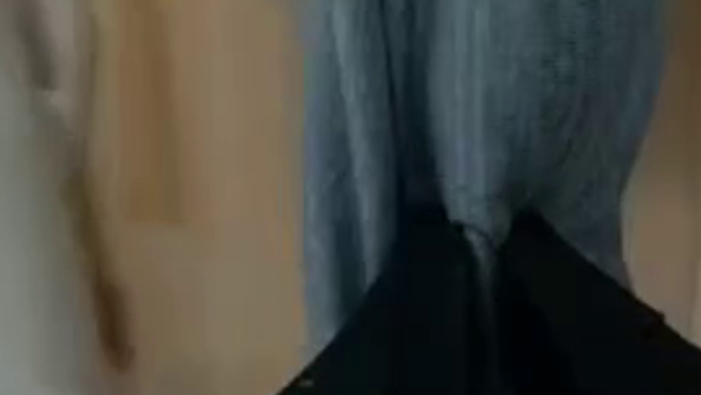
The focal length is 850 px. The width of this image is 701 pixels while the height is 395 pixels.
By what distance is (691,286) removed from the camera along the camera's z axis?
0.291 metres

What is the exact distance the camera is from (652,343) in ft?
0.228

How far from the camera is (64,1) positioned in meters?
0.343

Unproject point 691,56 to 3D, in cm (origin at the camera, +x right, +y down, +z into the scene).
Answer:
(11.3, -4.6, 26.9)

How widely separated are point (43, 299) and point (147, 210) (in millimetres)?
53

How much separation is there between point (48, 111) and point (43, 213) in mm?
41

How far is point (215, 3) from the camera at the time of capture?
12.67 inches

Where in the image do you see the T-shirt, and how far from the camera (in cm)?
(474, 215), 10.5 cm

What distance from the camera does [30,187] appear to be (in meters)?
0.347

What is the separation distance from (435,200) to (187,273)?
0.261 meters

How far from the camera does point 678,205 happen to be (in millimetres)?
284

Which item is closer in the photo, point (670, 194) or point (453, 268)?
point (453, 268)

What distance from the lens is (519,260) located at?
0.089 metres

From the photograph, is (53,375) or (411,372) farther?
(53,375)

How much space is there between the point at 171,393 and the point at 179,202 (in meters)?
0.087

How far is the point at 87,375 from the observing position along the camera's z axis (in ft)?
1.201

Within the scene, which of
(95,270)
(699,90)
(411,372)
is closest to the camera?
(411,372)

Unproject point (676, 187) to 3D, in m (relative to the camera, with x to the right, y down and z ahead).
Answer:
(0.111, -0.003, 0.283)
